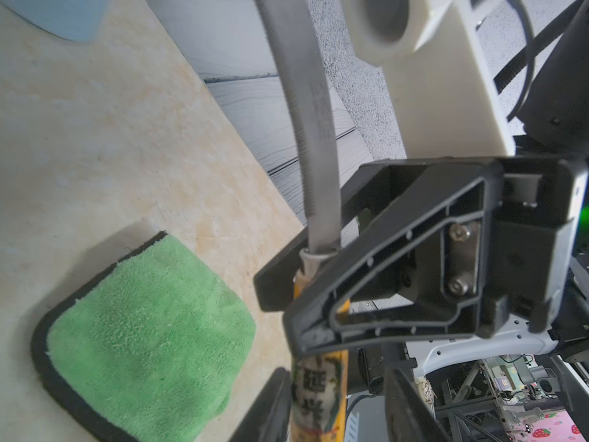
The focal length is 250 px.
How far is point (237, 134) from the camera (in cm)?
50.8
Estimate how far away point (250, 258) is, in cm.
39.6
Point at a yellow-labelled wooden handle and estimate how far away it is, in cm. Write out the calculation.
Location: (318, 409)
Endpoints: (293, 395), (346, 396)
Apparent size = sqrt((346 - 293)**2 + (396 - 395)**2) = 53 px
True size ~ 1.8 cm
Depth = focal length * true size / apparent size = 250 * 1.8 / 53 = 8.5 cm
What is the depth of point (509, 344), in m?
0.348
